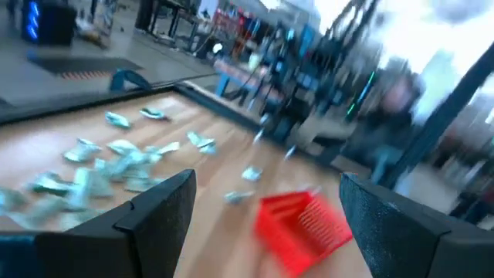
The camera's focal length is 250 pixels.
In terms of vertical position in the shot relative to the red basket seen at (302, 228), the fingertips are further up.
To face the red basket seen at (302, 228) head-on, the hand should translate 88 mm to the right and 252 mm down.
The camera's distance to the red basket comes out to 458 mm.
